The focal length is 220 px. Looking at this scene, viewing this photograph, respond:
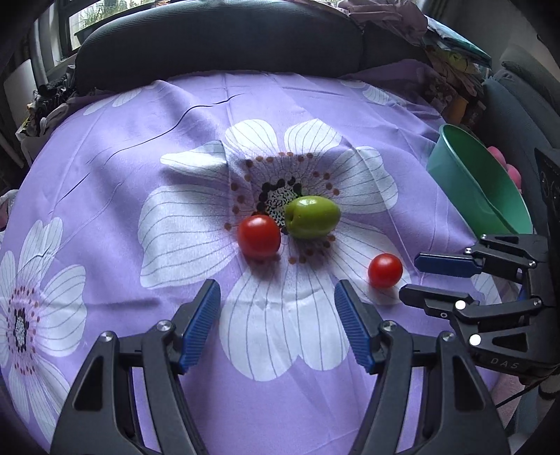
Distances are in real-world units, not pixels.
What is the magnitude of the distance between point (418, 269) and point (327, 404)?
126mm

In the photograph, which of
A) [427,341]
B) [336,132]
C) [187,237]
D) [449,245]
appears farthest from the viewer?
[336,132]

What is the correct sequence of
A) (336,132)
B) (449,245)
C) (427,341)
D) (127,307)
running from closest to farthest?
(427,341)
(127,307)
(449,245)
(336,132)

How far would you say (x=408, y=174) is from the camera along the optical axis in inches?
7.76

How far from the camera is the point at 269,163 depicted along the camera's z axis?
172 millimetres

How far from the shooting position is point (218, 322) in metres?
0.113

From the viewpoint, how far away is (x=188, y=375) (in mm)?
86

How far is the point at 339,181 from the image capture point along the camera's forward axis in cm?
18.7

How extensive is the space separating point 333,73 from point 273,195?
477 mm

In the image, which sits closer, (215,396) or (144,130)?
(215,396)

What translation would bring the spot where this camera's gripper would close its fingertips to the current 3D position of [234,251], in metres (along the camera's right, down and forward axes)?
(-0.033, -0.018, 0.022)

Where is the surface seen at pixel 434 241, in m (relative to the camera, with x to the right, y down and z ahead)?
(0.143, 0.012, 0.163)

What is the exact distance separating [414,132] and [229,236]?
0.359 metres

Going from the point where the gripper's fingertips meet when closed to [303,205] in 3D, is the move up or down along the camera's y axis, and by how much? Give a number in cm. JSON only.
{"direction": "up", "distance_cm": 5.2}

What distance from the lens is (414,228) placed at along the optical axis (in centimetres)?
17.1

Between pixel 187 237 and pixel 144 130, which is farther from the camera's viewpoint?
pixel 144 130

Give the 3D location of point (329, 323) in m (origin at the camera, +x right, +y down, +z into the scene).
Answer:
(0.033, 0.065, 0.135)

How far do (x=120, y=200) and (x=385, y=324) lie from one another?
0.203 m

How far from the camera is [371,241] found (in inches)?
7.01

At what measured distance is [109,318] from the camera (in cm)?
10.0

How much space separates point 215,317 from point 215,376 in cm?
3.6

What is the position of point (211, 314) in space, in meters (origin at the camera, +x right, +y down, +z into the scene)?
(-0.036, 0.044, 0.101)

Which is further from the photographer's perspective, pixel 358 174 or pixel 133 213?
pixel 358 174

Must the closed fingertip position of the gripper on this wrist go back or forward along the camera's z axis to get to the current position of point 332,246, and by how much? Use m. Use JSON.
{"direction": "forward", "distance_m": 0.042}

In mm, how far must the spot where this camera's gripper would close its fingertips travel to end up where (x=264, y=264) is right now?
29

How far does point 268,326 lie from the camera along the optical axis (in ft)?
0.412

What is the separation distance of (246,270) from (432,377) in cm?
12.8
